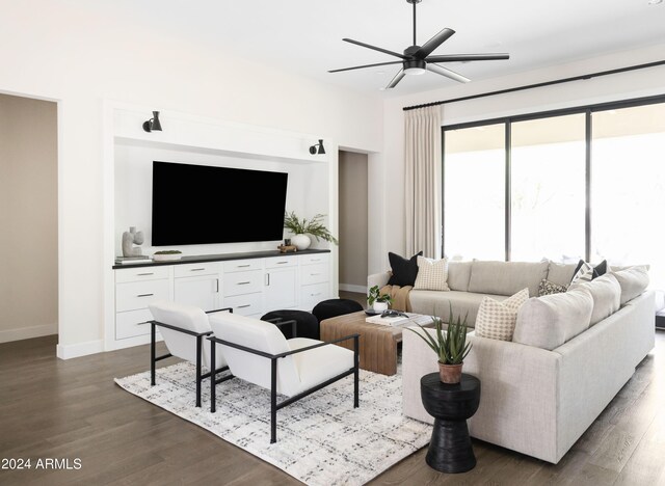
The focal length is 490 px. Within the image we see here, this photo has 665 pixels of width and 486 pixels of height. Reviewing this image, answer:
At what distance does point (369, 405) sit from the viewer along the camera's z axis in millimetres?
3348

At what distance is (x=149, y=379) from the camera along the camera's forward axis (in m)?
3.91

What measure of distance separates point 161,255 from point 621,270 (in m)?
4.75

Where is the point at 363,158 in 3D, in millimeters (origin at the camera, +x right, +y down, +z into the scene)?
(556, -1536, 8844)

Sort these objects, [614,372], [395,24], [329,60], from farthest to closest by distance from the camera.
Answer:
[329,60] > [395,24] > [614,372]

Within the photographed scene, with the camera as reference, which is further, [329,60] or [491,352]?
[329,60]

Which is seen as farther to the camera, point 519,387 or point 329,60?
point 329,60

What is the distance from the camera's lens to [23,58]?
4.25 meters

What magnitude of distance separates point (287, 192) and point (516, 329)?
5084 millimetres

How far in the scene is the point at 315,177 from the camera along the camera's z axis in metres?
7.39

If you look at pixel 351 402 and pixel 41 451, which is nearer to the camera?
pixel 41 451

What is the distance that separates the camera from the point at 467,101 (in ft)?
23.7

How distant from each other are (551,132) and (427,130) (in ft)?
5.89

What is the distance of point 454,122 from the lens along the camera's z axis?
292 inches

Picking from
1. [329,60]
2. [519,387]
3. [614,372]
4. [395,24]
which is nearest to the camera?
[519,387]

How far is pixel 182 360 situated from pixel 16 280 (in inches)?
92.8

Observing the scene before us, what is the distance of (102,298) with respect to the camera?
4.80 metres

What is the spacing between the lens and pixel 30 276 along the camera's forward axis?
5.43 m

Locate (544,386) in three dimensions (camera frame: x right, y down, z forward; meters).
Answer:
(1.09, 0.74, 2.49)

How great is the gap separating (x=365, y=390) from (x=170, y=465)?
1526 millimetres

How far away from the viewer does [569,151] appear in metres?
6.45

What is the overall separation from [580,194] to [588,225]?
1.41ft

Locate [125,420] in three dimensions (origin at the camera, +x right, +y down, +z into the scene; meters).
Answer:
(-1.34, 1.15, 3.16)
